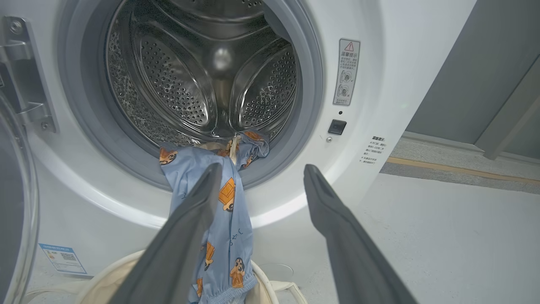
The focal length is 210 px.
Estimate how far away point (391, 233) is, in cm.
82.7
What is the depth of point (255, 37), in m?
0.525
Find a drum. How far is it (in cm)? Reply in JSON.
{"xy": [210, 76], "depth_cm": 58.0}
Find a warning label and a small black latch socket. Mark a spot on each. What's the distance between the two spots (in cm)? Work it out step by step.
Warning label: at (348, 71), depth ≈ 27.1 cm
Small black latch socket: at (337, 126), depth ≈ 31.4 cm
Gap in the image plane ≈ 6.9 cm
Depth gap = 31.4 - 27.1 = 4.3 cm
Straight-line distance = √(gap in the image plane² + depth gap²) = √(6.9² + 4.3²) = 8.1 cm
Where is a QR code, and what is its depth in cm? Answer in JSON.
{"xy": [68, 257], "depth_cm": 38.5}
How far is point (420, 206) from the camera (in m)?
1.028
